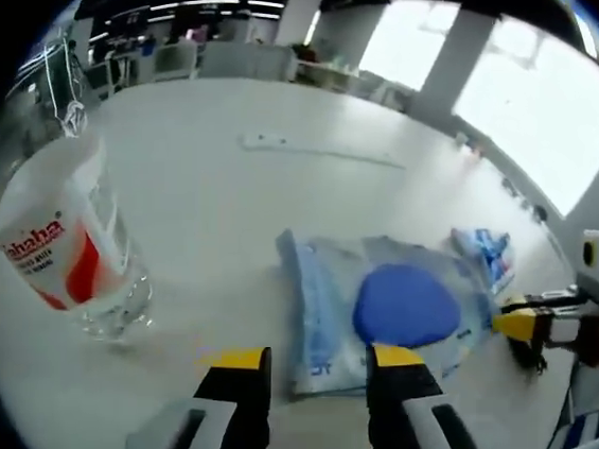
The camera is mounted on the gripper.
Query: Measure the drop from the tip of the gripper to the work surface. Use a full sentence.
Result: To bring its tips level with the work surface, the hand must descend 1.6 cm.
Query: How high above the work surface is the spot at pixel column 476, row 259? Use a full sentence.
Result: Relative to the work surface, the height of the spot at pixel column 476, row 259 is 2.5 cm.
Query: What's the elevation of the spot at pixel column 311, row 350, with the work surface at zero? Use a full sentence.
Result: The spot at pixel column 311, row 350 is 1.6 cm above the work surface.
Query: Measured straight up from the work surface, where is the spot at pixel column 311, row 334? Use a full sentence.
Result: Measured up from the work surface, the spot at pixel column 311, row 334 is at 1.9 cm.
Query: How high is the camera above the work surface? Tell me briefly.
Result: The camera is 14.0 cm above the work surface.
